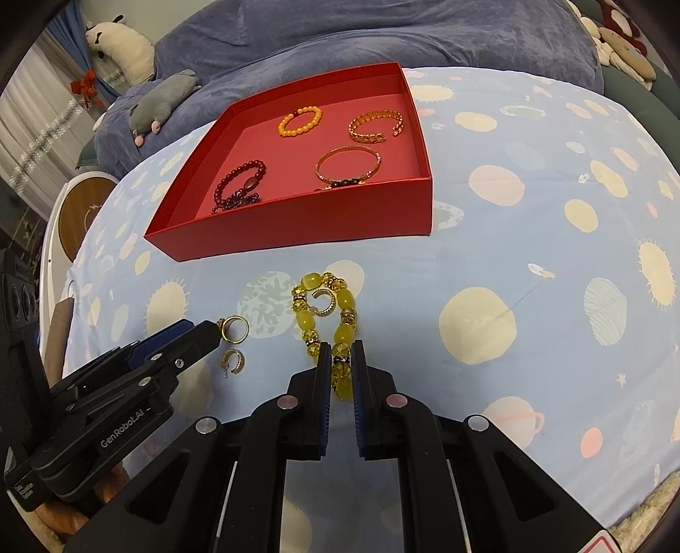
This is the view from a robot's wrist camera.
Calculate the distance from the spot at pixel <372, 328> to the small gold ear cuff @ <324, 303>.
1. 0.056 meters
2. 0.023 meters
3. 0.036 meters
3
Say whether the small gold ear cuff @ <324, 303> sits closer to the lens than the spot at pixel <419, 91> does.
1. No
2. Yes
2
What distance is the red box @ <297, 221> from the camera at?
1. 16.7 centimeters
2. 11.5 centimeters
1
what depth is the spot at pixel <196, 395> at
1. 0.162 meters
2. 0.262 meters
1
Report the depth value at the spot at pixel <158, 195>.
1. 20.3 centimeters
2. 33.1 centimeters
2
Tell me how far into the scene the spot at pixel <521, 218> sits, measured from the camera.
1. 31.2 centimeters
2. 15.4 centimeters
2
